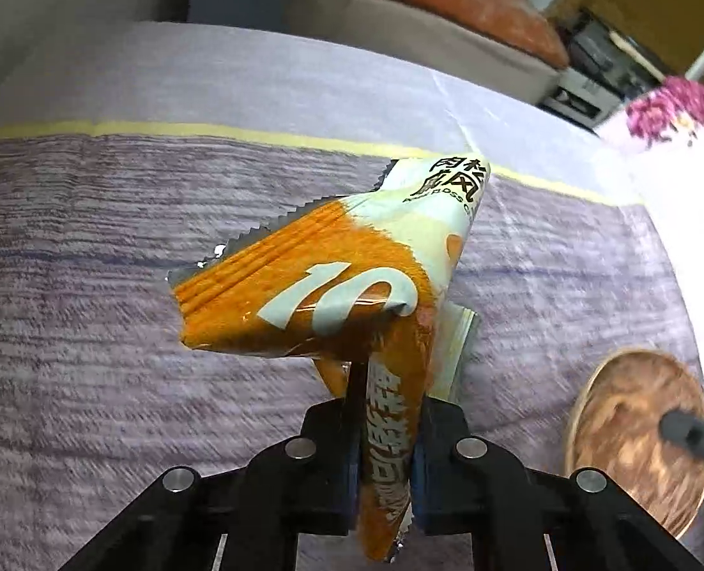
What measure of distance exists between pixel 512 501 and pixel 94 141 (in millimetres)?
249

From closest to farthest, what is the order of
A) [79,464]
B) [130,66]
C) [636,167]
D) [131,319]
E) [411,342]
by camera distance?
[411,342] → [79,464] → [131,319] → [130,66] → [636,167]

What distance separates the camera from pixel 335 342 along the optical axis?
0.070 m

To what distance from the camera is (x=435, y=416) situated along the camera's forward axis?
0.273 ft

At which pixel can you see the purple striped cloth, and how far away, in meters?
(73, 347), 0.136 meters

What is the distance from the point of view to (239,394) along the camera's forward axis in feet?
0.501

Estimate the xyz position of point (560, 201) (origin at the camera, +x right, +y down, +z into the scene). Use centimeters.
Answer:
(17.2, -6.9, 28.7)

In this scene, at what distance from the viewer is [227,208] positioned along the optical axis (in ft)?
0.625

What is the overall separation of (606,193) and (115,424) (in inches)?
16.59

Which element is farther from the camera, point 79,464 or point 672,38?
point 672,38

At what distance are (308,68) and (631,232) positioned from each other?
32.6 centimetres

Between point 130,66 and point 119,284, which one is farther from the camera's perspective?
point 130,66

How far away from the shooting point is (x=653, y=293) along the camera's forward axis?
0.909 ft

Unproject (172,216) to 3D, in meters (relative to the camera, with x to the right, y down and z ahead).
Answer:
(-0.089, -0.034, 0.179)

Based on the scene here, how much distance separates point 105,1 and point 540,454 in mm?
649

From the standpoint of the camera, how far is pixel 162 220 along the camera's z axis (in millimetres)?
176

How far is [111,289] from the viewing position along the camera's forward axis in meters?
0.153

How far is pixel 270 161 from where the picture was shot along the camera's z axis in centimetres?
21.4
